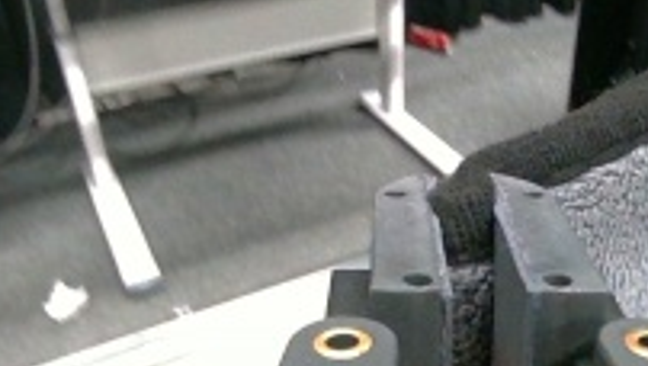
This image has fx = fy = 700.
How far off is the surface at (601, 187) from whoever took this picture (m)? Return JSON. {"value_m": 0.11}
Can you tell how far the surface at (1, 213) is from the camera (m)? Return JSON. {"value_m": 1.61}
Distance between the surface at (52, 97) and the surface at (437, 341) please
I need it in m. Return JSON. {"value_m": 1.90}
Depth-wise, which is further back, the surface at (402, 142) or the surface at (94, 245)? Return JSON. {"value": "surface at (402, 142)"}
